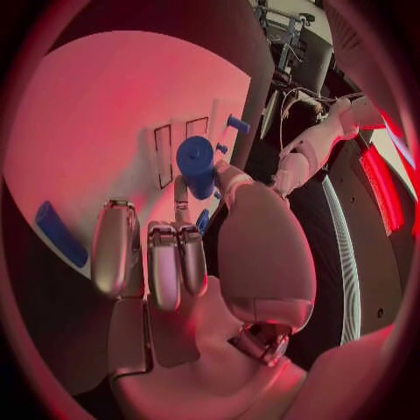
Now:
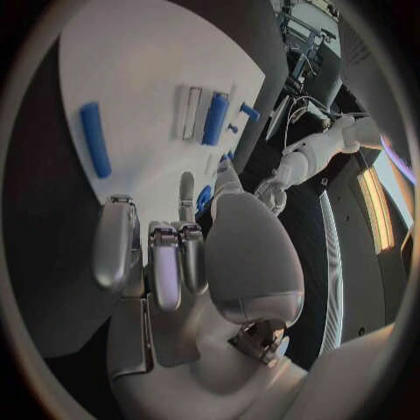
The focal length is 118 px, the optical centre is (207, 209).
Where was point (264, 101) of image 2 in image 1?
[253, 107]
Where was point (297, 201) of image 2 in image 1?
[301, 196]
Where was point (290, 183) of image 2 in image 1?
[292, 187]
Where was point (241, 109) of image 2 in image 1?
[228, 124]
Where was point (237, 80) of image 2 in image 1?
[218, 94]
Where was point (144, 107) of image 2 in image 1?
[105, 174]
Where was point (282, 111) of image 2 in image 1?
[273, 107]
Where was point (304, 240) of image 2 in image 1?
[312, 232]
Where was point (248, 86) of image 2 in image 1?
[232, 95]
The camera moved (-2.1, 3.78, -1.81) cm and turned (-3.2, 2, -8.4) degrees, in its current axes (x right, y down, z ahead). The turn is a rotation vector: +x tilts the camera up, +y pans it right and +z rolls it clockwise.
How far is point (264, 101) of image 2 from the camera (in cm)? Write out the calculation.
Same point in image 1: (253, 107)
Lens distortion: too large to triangulate
Depth by eye: about 33.3 cm
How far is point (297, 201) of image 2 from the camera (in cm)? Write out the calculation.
Same point in image 1: (301, 196)
Lens distortion: too large to triangulate
Depth by eye: about 155.7 cm
